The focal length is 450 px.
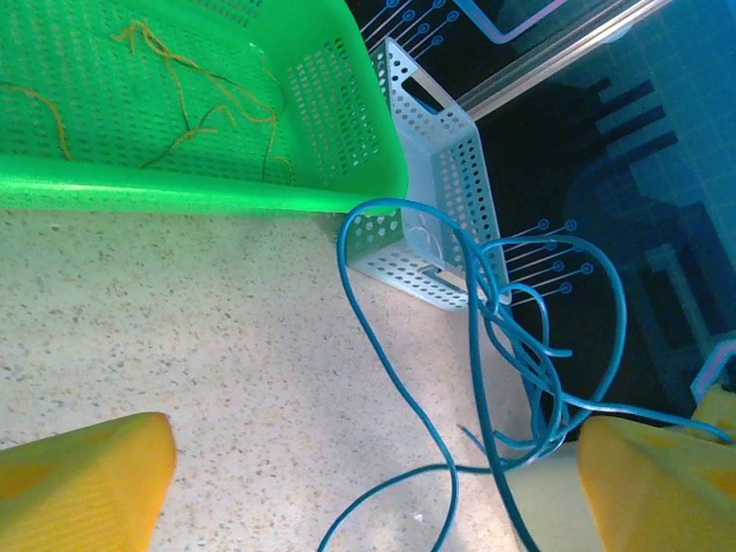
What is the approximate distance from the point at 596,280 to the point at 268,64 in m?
0.55

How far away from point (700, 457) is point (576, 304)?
679 millimetres

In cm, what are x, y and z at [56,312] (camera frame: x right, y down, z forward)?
(-17.6, 2.1, 25.1)

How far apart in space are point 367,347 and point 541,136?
1.710 ft

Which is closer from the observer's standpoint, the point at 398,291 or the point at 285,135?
the point at 285,135

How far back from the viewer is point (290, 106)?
1.507 feet

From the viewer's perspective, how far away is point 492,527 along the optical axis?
48.9 cm

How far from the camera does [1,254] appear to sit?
0.24 meters

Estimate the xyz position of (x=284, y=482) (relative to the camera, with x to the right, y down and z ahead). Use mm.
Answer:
(-60, 149, 320)

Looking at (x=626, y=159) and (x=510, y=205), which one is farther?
(x=510, y=205)

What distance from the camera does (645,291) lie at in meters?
0.63

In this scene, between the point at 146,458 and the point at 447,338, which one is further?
the point at 447,338

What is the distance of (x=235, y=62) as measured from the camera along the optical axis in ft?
1.41

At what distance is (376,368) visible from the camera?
438 mm

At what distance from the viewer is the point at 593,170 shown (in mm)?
690

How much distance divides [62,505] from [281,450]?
0.924 feet

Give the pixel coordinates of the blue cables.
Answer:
(514, 334)

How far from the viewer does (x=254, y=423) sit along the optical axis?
0.32m
